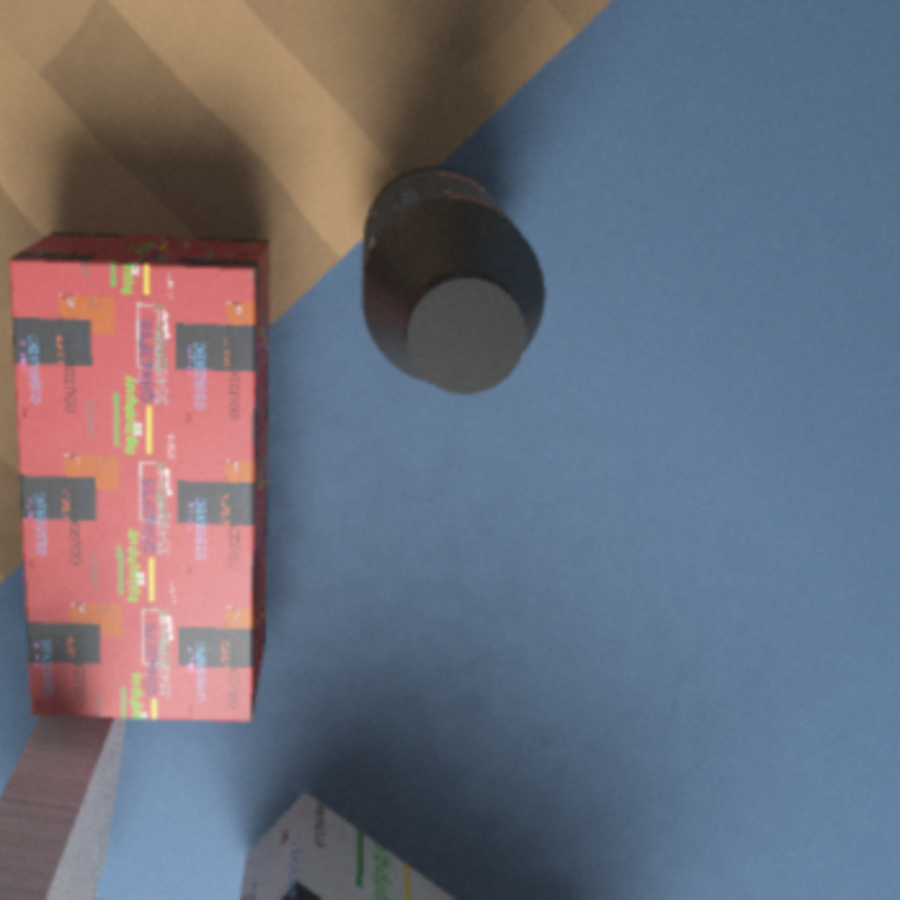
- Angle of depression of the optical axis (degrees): 72
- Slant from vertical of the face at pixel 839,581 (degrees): 90
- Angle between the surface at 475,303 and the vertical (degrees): 90
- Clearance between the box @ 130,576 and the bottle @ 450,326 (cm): 3.5
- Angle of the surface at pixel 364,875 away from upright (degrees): 0
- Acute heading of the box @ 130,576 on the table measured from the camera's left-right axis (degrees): 87
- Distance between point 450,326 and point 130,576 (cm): 18.9
